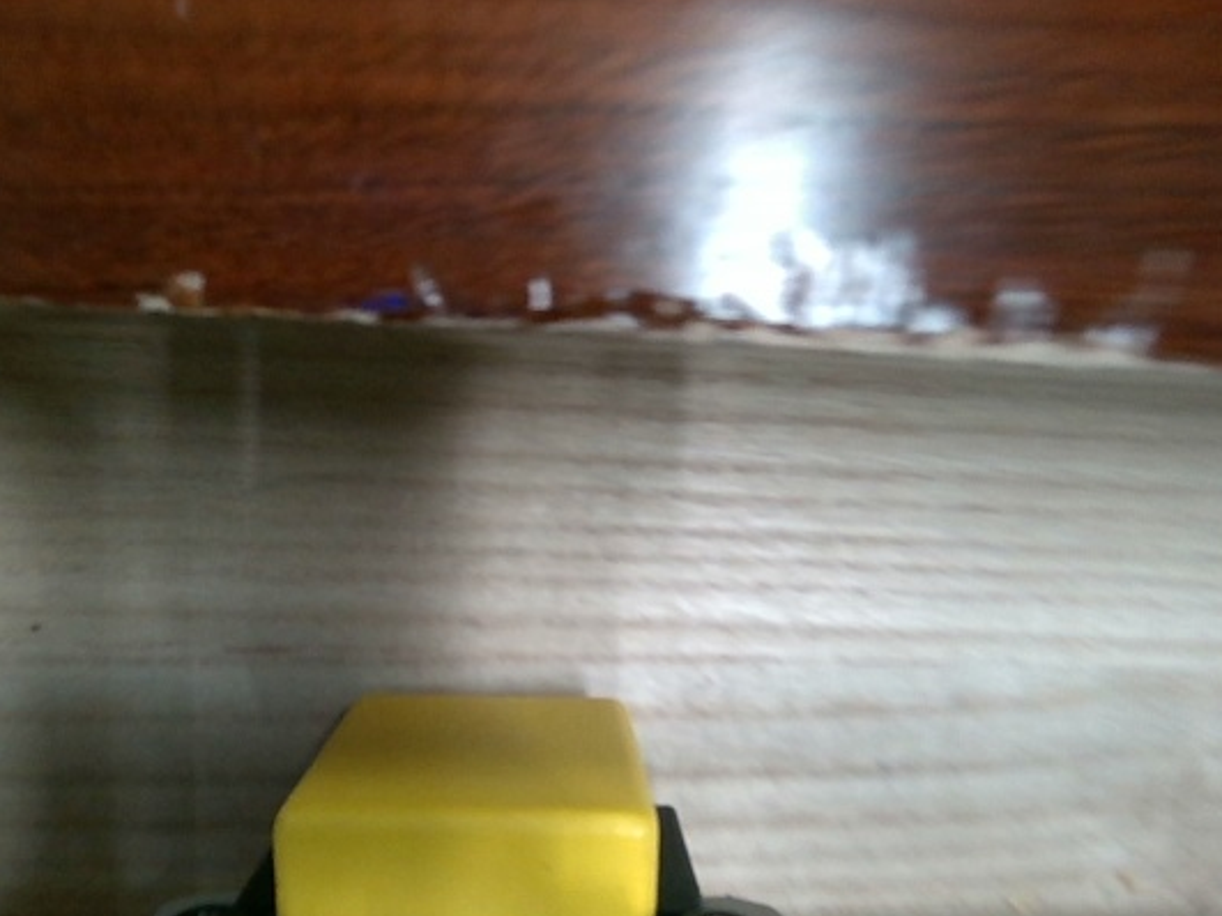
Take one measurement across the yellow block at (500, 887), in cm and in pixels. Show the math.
True size ≈ 5.0 cm
Edge pixels: (279, 887), (654, 887)
Apparent size = 654 - 279 = 375 px
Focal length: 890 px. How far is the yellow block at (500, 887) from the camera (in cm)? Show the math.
Distance from the camera = focal length · true size / apparent size = 890 · 5.0 / 375 = 11.9 cm
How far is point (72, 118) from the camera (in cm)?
7.7
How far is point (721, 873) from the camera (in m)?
0.185
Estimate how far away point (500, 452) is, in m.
0.170
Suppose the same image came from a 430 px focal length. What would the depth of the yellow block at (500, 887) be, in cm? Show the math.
Distance from the camera = focal length · true size / apparent size = 430 · 5.0 / 375 = 5.7 cm
